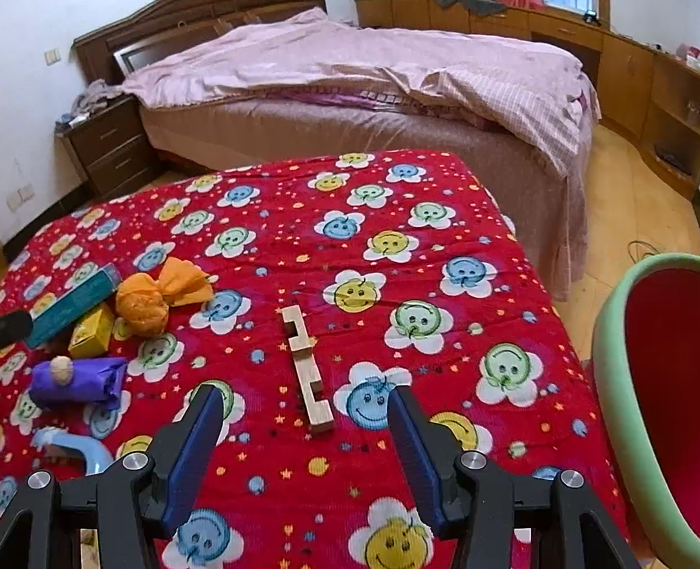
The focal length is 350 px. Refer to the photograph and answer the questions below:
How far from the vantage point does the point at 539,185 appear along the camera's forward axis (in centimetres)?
60.8

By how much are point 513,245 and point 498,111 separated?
19.45 inches

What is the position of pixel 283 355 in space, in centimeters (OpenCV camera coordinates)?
(-3.6, 3.9, 18.9)

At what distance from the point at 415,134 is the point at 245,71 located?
0.80 meters

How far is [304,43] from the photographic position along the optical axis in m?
1.62

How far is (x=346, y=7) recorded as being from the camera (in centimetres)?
257.9

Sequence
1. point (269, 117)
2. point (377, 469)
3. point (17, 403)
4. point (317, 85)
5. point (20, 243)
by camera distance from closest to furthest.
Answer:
point (377, 469), point (17, 403), point (317, 85), point (269, 117), point (20, 243)

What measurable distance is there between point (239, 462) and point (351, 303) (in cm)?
11.2

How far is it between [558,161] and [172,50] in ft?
6.96

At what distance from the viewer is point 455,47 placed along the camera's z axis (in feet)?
3.96

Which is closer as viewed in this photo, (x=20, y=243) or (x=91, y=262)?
(x=91, y=262)

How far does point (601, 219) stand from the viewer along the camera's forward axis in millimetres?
1191

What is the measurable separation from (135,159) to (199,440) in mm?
1920

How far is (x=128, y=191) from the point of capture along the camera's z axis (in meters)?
1.55

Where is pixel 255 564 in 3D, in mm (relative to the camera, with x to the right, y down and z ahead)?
(-36, 119, 111)

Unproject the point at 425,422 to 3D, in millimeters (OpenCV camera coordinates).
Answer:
(23, 39, 95)

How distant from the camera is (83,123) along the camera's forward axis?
1192 millimetres

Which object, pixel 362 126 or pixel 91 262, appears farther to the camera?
pixel 362 126

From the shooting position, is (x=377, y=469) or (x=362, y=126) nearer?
(x=377, y=469)

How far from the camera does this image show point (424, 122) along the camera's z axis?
0.71m

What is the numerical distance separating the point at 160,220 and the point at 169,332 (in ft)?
0.50

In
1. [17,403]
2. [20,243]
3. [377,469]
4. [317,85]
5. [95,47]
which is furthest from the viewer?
[20,243]

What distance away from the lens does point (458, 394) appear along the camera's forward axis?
0.16 m
